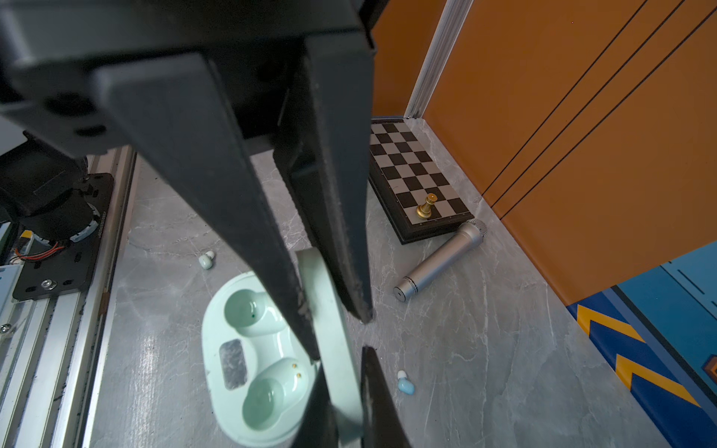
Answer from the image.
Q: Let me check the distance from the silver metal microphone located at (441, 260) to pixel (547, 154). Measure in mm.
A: About 298 mm.
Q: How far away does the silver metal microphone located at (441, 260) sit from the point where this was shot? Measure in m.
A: Somewhere near 0.434 m.
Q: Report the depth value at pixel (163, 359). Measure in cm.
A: Its depth is about 30.3 cm.
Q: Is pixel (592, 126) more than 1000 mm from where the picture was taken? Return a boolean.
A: False
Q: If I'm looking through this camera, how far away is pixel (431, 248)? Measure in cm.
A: That's 48.5 cm.
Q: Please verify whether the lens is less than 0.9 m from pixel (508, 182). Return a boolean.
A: True
